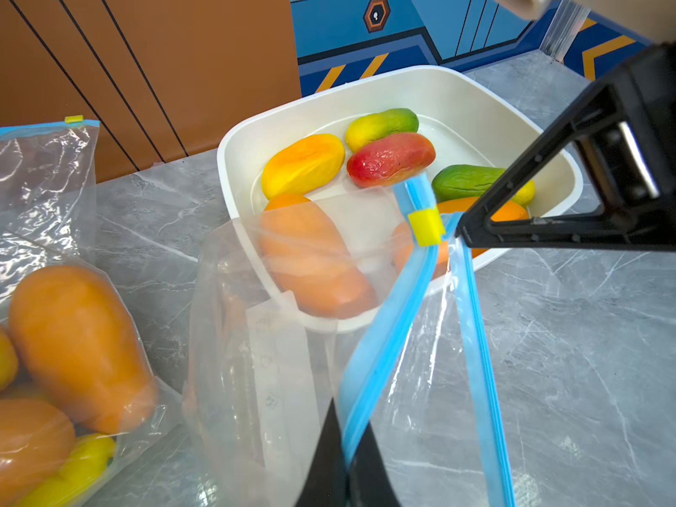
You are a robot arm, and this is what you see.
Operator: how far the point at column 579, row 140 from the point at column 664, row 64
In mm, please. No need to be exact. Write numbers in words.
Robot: twenty-eight millimetres
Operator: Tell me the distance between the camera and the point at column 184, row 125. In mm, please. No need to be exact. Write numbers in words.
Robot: four hundred thirty millimetres
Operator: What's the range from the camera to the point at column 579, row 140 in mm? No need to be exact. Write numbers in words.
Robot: one hundred eight millimetres
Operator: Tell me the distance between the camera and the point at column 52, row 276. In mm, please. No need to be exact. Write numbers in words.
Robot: two hundred forty-nine millimetres
